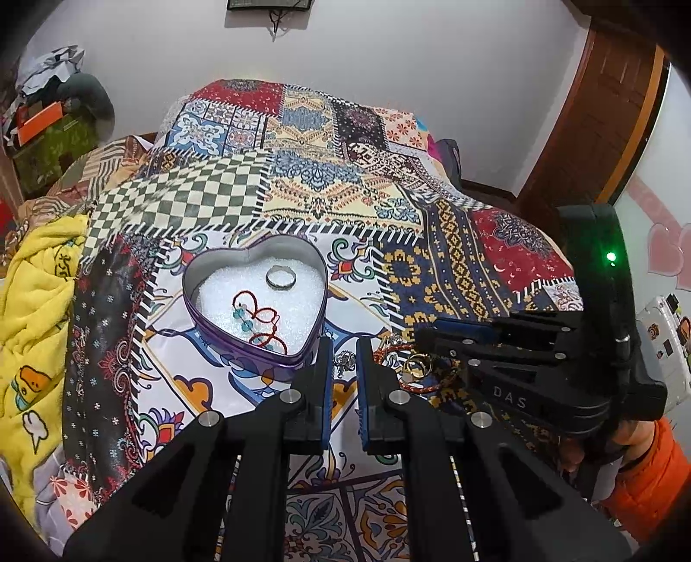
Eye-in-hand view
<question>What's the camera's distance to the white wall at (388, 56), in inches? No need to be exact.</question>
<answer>40 in</answer>
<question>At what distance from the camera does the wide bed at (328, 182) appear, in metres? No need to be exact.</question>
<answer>0.27 m</answer>
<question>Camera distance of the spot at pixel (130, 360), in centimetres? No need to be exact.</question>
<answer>13 cm</answer>
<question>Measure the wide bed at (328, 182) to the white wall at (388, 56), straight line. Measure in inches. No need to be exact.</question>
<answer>51 in</answer>
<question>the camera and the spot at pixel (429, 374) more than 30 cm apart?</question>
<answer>No</answer>
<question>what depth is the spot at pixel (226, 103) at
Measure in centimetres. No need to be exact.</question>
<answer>47 cm</answer>
